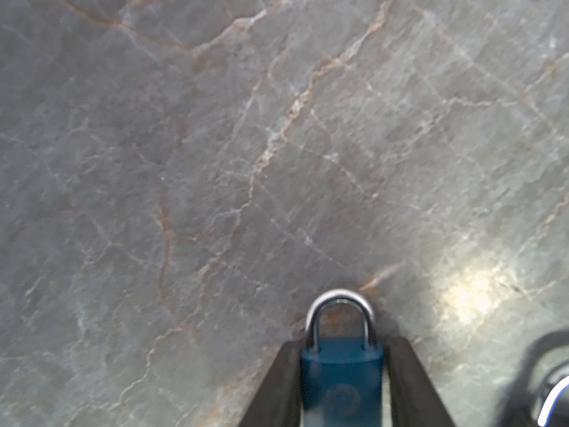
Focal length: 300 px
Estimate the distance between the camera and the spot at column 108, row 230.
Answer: The spot at column 108, row 230 sits 110 mm from the camera.
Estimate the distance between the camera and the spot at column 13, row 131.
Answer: The spot at column 13, row 131 sits 109 mm from the camera.
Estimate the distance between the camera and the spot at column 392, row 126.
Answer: The spot at column 392, row 126 sits 81 mm from the camera.
